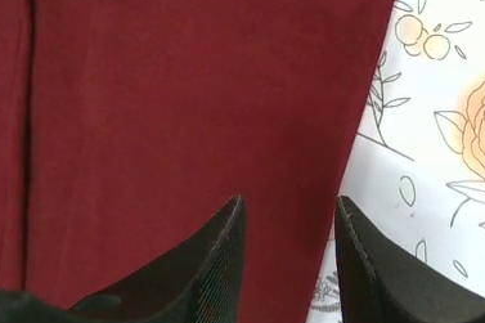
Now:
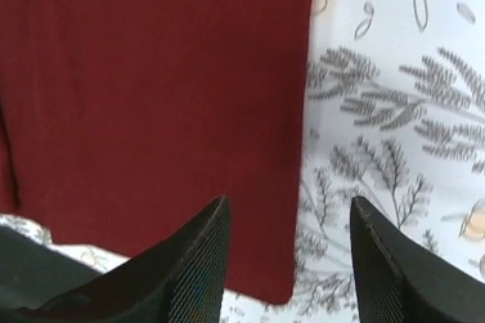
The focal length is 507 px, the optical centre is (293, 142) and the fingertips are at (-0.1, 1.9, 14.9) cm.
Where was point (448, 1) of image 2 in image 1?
[445, 256]
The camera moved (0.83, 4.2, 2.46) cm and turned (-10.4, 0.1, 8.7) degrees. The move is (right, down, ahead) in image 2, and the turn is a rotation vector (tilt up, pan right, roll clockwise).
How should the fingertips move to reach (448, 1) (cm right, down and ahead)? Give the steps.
Match in image 1: (445, 256)
Lens distortion: small
Without the rotation = (445, 256) rotated by (10.4, -0.1, -8.7) degrees = (449, 139)
Shift in y = 139 - 1 = 138 px
Pixels from centre = 139 - 142 = -3 px
Depth = (focal length · move down - pixels from centre · move ahead) / shift = (507 · 4.2 - (-3) · 2.46) / 138 = (2129.4 - (-7.38)) / 138 = 2136.78 / 138 = 15.5 cm
Right of the camera = (x - centre x) · depth / focal length = (448 - 293) · 15.5 / 507 = 4.7 cm
Down from the camera = (y - centre y) · depth / focal length = (1 - 142) · 15.5 / 507 = -4.3 cm
Offset = (right, down, depth) - fingertips = (4.7, -4.3, 15.5) - (-0.1, 1.9, 14.9) = (4.8, -6.2, 0.6) cm
Would the fingertips close on that exact spot? no
